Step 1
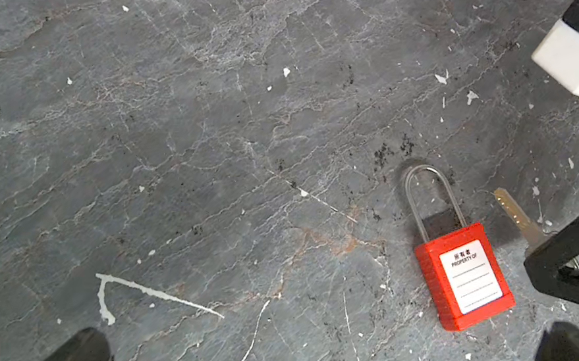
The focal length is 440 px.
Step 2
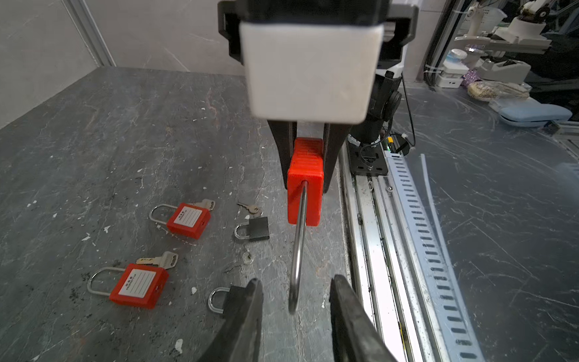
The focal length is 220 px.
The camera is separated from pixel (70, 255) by 31.5 cm.
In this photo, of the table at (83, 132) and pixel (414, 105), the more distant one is pixel (414, 105).
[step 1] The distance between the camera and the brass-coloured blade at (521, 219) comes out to 27.9 cm.
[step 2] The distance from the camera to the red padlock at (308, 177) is 12.6 cm.
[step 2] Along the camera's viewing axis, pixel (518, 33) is 85.3 cm out.
